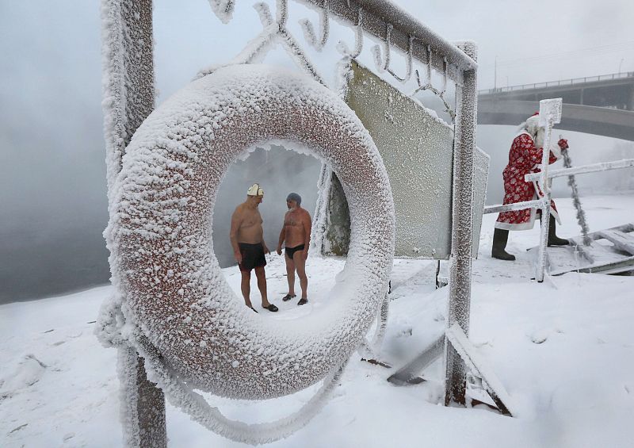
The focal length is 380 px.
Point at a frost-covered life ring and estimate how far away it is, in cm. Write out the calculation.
Location: (185, 243)
Opposite edges: (237, 396), (249, 65)
Size in pixels = √((249 - 237)² + (396 - 65)²) = 331 px
Actual size ≈ 85.7 cm
Depth = focal length · actual size / size in pixels = 380 · 85.7 / 331 = 98.4 cm
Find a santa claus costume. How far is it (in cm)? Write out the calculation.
Location: (523, 188)
Opposite edges: (512, 259), (536, 113)
Size in pixels = √((536 - 512)² + (259 - 113)²) = 148 px
Actual size ≈ 158.8 cm
Depth = focal length · actual size / size in pixels = 380 · 158.8 / 148 = 407.7 cm
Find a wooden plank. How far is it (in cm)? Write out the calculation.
Location: (479, 369)
Opposite edges: (449, 327), (512, 415)
Size in pixels = √((512 - 449)² + (415 - 327)²) = 108 px
Actual size ≈ 51.0 cm
Depth = focal length · actual size / size in pixels = 380 · 51.0 / 108 = 179.4 cm
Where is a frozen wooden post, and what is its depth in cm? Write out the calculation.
Location: (460, 230)
Opposite edges: (454, 401), (470, 43)
Size in pixels = √((470 - 454)² + (401 - 43)²) = 358 px
Actual size ≈ 186.0 cm
Depth = focal length · actual size / size in pixels = 380 · 186.0 / 358 = 197.4 cm
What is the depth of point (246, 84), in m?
1.01
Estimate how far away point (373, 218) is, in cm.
128.6
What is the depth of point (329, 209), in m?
1.48
